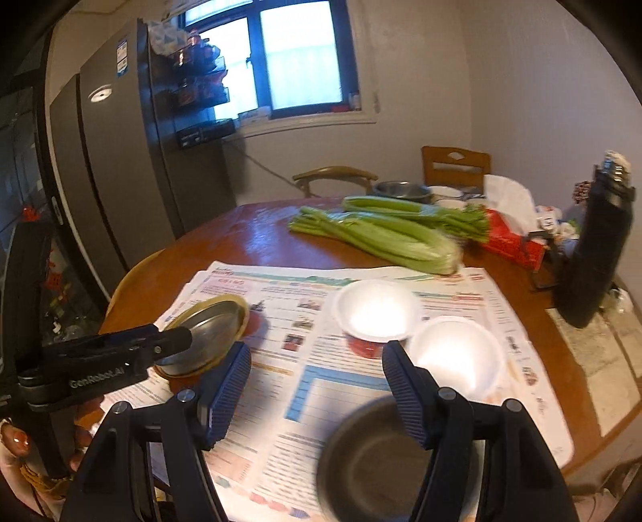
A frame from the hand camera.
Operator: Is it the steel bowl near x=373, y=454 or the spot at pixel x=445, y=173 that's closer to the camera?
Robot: the steel bowl near x=373, y=454
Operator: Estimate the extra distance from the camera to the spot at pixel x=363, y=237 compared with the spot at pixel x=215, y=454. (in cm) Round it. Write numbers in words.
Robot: twenty-seven centimetres
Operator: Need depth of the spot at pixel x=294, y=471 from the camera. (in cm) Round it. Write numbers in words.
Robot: eighteen centimetres
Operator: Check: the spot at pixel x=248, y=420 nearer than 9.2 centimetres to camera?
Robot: no
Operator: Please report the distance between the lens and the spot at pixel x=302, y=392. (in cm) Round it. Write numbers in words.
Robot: twenty-six centimetres
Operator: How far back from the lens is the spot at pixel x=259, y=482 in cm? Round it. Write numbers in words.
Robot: seventeen centimetres
